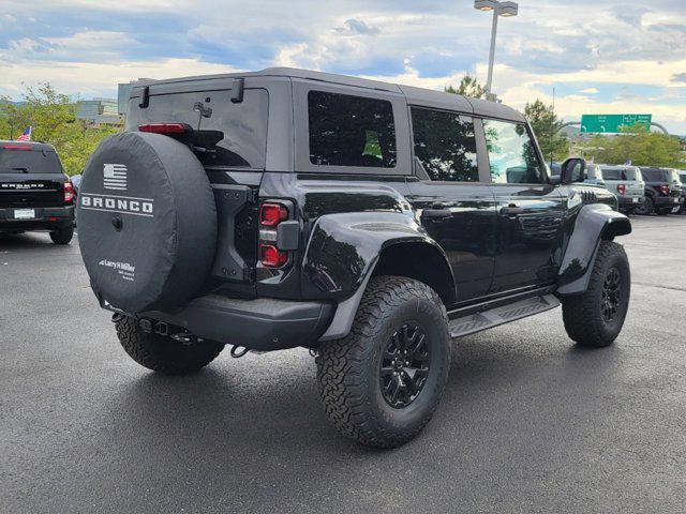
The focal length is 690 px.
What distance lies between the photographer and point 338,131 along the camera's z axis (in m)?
3.74

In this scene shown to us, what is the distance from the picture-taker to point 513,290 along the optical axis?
16.8 feet

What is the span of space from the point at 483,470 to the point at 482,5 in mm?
19424

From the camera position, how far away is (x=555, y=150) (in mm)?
50719

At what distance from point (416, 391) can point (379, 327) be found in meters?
0.57

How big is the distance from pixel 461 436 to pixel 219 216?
6.00 feet

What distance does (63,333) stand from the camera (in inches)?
238

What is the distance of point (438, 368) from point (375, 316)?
2.09 feet

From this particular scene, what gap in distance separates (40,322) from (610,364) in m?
5.02

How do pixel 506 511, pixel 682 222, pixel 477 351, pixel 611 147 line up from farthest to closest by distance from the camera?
pixel 611 147
pixel 682 222
pixel 477 351
pixel 506 511

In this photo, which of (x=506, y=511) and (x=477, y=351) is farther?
(x=477, y=351)

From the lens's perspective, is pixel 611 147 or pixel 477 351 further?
pixel 611 147

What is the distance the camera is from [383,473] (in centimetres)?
343

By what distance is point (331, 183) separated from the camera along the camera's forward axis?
358 centimetres

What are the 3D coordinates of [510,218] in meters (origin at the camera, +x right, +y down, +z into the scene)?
(1.17, -0.27, 4.83)

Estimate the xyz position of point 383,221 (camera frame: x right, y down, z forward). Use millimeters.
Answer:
(217, -194, 3730)

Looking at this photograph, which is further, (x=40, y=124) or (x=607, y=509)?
(x=40, y=124)

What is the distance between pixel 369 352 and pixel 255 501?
2.95 ft

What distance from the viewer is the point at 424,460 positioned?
11.8 ft

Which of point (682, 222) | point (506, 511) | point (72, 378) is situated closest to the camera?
point (506, 511)

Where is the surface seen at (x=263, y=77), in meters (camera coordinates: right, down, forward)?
(-0.41, -0.92, 3.54)

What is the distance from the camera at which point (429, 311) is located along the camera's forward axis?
3820mm

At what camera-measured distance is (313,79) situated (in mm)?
3627
